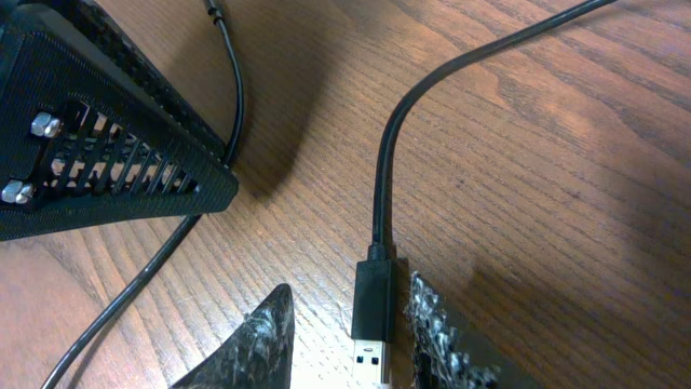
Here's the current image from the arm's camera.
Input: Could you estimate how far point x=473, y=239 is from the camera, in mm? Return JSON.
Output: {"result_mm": 124}
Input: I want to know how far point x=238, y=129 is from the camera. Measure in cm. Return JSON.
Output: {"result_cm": 17.1}
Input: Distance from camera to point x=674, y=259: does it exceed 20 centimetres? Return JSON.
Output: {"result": false}
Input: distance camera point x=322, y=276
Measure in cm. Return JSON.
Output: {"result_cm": 13.5}
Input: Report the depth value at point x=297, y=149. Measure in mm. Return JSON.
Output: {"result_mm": 159}
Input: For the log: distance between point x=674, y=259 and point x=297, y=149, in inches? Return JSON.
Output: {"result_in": 5.4}
